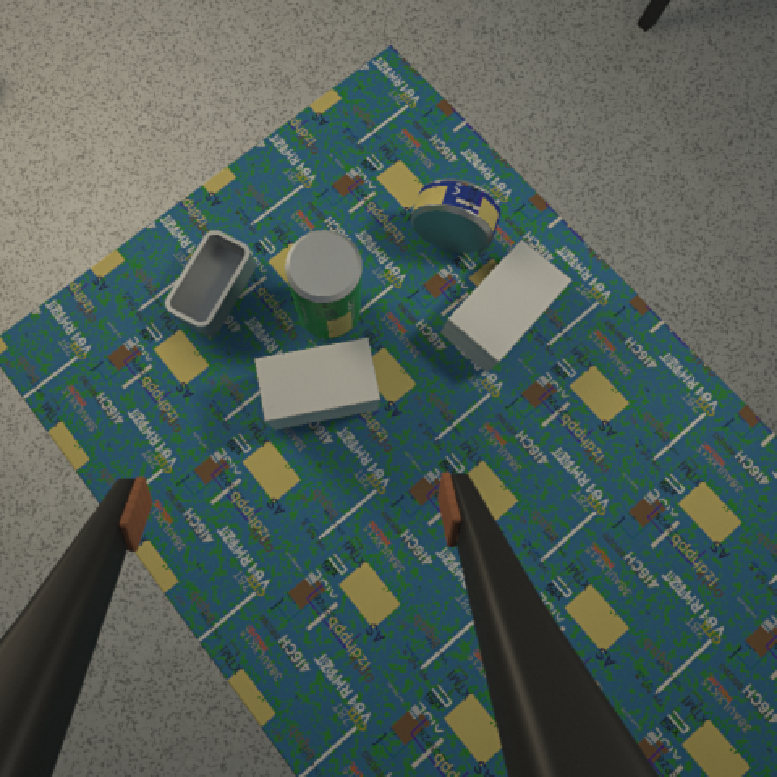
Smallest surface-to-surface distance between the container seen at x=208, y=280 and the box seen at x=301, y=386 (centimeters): 6.9
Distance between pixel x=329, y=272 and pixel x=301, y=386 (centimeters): 10.6
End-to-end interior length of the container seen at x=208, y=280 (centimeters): 9.0
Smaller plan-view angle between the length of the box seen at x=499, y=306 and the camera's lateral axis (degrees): 48
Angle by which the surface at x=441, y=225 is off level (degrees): 90
